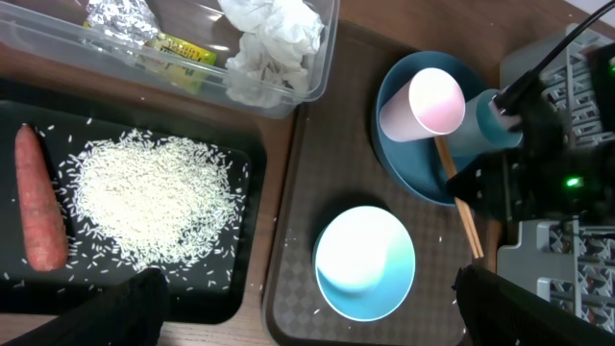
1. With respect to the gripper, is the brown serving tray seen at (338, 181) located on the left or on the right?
right
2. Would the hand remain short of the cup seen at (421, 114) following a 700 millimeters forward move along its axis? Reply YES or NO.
NO
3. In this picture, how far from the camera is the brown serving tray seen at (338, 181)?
386 millimeters
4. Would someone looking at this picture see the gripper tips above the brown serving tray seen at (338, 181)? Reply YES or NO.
NO
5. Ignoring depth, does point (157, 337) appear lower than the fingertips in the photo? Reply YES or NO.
YES
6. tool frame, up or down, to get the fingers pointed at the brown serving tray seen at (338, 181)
down
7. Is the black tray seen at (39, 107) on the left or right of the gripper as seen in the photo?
left
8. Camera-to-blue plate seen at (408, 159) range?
419 millimeters
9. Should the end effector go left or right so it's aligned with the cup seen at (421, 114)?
right
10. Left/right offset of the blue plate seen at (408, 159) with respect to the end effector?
133 millimeters right
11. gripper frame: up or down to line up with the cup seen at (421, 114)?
down
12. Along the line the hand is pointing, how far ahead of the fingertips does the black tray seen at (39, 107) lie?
224 millimeters
